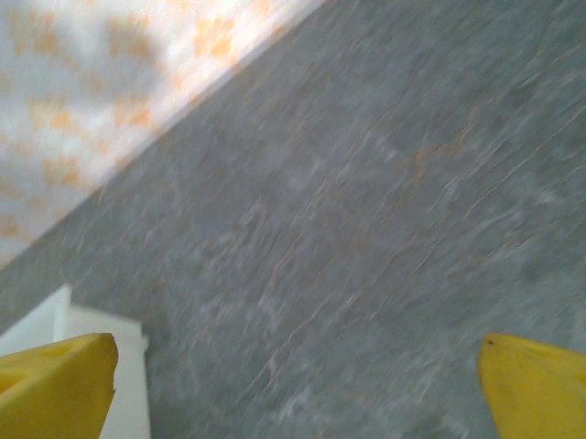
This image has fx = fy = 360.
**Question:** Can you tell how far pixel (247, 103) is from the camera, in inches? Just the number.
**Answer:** 15.5

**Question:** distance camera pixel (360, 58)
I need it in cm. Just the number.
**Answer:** 33.1

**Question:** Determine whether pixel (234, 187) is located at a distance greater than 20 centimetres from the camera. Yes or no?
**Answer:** yes

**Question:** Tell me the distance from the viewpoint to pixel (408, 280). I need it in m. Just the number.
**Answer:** 0.215

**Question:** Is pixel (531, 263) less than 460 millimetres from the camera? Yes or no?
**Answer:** yes

